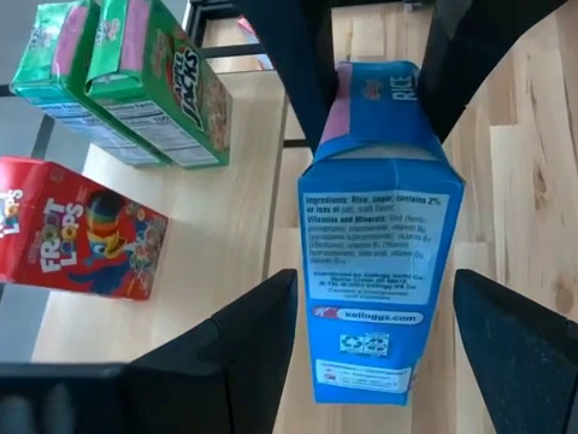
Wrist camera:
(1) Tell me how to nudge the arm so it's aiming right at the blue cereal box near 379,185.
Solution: left 0.002 metres, up 0.031 metres
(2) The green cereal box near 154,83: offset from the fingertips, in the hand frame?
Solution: left 0.133 metres, up 0.053 metres, forward 0.166 metres
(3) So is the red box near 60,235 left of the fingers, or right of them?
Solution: left
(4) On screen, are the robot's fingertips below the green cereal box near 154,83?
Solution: yes
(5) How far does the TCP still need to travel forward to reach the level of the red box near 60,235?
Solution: 0.124 metres
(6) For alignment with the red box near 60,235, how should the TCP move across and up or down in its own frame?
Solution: left 0.187 metres, down 0.035 metres
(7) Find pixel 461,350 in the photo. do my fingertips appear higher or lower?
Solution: higher
